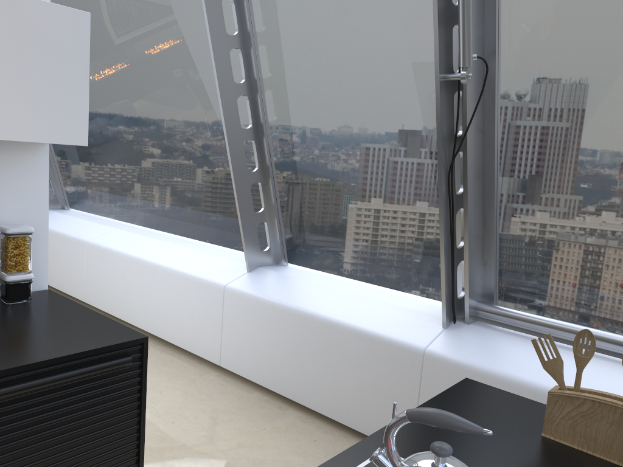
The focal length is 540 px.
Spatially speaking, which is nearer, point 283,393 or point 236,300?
point 283,393

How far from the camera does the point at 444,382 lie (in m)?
2.64

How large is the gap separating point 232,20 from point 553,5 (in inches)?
80.0

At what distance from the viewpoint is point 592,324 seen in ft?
8.68

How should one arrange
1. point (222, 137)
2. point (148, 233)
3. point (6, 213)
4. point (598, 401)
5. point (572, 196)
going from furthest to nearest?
point (148, 233) > point (222, 137) > point (572, 196) > point (6, 213) > point (598, 401)

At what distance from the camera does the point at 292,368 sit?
10.9 ft

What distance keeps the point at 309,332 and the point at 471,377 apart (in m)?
1.01

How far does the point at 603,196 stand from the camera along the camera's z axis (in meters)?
2.42

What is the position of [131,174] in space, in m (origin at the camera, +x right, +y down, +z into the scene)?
(-1.68, -0.55, 5.05)

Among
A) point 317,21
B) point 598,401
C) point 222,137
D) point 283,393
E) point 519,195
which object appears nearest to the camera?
point 598,401

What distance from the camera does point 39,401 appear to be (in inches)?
66.7

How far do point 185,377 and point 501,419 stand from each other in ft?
8.56

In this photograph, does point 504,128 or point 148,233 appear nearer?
point 504,128

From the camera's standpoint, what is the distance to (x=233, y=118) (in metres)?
3.51

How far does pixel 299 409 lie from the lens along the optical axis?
333cm

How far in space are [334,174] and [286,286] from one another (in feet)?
2.62

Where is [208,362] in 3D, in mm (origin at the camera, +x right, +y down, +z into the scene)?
(-754, 946, 3968)

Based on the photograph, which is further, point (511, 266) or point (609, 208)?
point (511, 266)

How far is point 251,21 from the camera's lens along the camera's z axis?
3447mm

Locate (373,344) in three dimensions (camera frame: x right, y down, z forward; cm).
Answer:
(34, 60, 290)

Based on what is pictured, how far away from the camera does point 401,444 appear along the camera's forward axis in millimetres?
1338

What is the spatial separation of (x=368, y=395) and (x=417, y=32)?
6.33 ft

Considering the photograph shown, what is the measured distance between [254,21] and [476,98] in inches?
63.3
